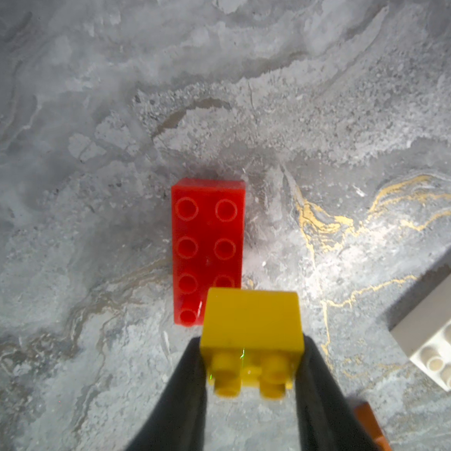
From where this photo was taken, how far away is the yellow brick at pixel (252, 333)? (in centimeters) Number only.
8.3
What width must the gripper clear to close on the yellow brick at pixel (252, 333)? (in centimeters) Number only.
3.2
